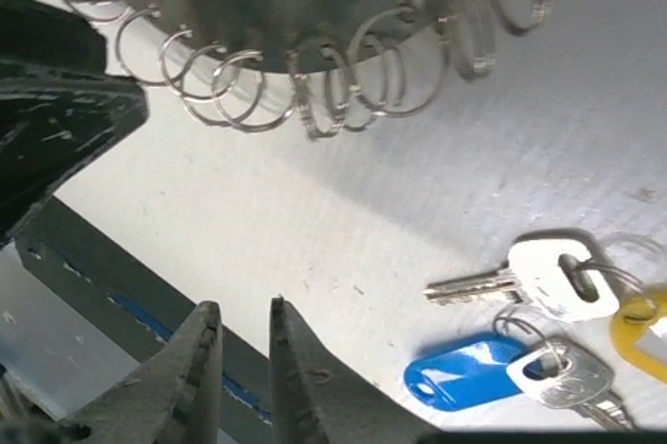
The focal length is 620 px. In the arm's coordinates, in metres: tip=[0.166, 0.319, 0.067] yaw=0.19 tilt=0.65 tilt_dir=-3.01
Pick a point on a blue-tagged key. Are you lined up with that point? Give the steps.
Blue-tagged key: pixel (562, 376)
Spot straight below the gripper: (346, 186)
Error right in the image: about 0.074 m
Error up in the image: about -0.030 m
Image right, in the arm's axes = (cos(yaw), sin(yaw)) = (cos(0.19), sin(0.19)) = (0.982, 0.189)
Image up, in the arm's axes = (-sin(yaw), cos(yaw)) = (-0.189, 0.982)
Move = error right * image right + error up * image up = 0.074 * (0.982, 0.189) + (-0.030) * (-0.189, 0.982) = (0.078, -0.015) m
New position = tip + move = (0.166, 0.319) + (0.078, -0.015) = (0.244, 0.304) m
Distance to move = sqrt(0.078^2 + (-0.015)^2) = 0.079 m
Lined up (within 0.02 m)? 0.079 >= 0.02, so no
